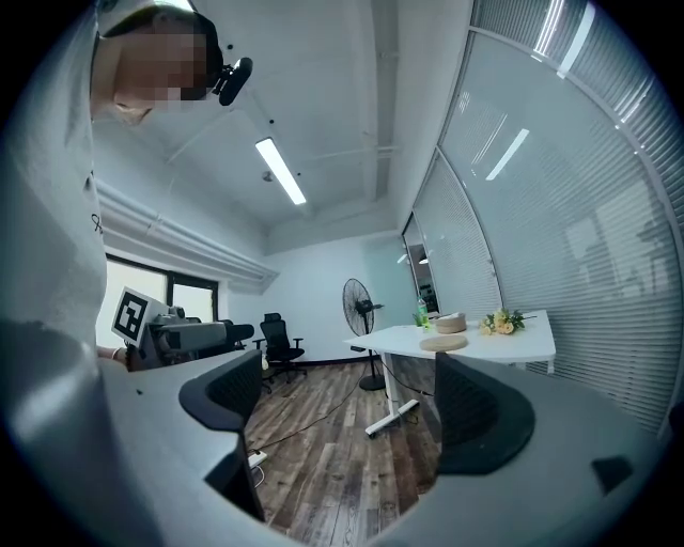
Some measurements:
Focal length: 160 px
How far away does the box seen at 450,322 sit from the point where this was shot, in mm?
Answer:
778 mm
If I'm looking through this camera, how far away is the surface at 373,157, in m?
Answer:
2.346 m
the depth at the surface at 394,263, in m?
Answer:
3.079 m
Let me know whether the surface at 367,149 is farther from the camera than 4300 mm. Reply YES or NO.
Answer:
NO
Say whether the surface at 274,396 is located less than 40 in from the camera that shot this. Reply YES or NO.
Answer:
NO
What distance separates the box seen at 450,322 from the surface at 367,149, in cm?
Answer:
266.2 cm
